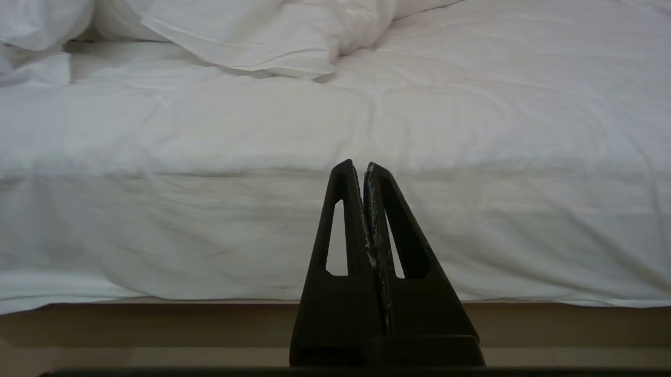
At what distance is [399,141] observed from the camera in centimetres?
41.3

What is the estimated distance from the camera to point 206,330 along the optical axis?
756 millimetres

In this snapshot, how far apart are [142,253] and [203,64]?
0.309 metres

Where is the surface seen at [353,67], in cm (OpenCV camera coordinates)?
(2.8, -19.3, 55.1)

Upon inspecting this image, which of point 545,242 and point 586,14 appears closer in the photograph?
point 545,242

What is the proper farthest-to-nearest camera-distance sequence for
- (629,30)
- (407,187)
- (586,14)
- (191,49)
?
(586,14)
(629,30)
(191,49)
(407,187)

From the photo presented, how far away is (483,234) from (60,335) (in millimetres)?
934

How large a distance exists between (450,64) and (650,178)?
12.46 inches

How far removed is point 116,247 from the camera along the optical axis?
478 millimetres

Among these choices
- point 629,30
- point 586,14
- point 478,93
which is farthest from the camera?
point 586,14

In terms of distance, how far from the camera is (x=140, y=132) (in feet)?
1.406

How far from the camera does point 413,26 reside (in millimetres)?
763

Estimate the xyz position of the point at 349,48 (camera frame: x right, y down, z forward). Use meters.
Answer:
(0.023, -0.233, 0.574)

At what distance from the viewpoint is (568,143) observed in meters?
0.402

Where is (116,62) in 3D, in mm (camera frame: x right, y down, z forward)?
(-377, -218, 594)

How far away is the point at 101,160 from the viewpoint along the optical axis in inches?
16.52

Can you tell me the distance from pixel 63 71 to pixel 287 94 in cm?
34.9

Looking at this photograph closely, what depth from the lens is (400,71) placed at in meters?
0.545

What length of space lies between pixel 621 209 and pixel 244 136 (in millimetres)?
467

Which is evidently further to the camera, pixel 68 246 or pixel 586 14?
pixel 586 14

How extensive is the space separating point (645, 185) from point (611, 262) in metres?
0.111

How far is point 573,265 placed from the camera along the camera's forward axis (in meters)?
0.458

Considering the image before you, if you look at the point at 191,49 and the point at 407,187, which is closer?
the point at 407,187
